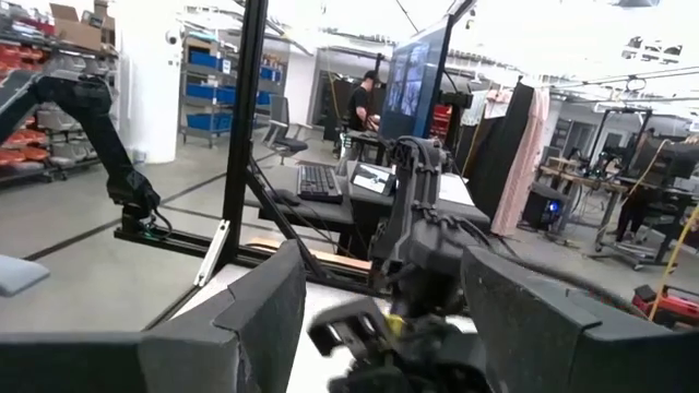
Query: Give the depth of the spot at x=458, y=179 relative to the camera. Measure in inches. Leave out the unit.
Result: 57.9
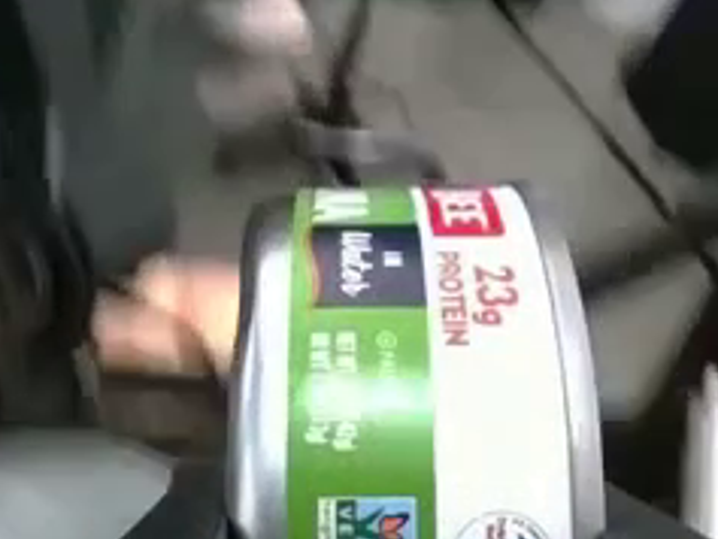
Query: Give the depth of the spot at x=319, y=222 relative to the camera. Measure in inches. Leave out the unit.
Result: 3.9
